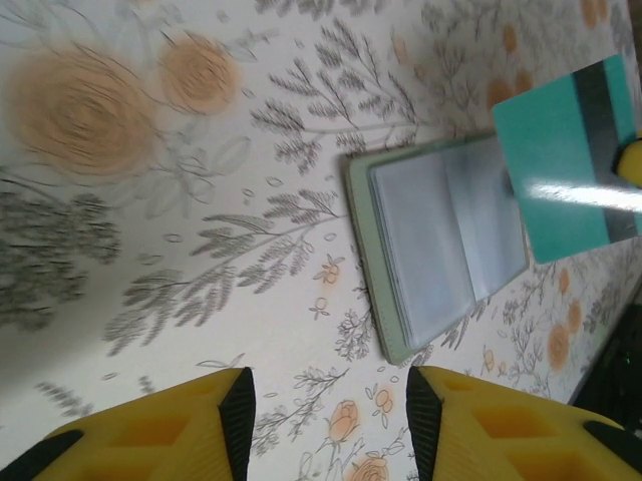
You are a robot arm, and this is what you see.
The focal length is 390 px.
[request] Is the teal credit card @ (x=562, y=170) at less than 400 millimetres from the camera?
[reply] yes
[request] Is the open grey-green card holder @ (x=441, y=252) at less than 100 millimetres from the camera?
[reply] no
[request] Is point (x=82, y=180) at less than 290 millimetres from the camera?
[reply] yes
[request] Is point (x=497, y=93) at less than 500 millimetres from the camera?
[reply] yes
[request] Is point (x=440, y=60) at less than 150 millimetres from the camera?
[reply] no
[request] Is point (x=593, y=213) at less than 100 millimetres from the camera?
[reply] no
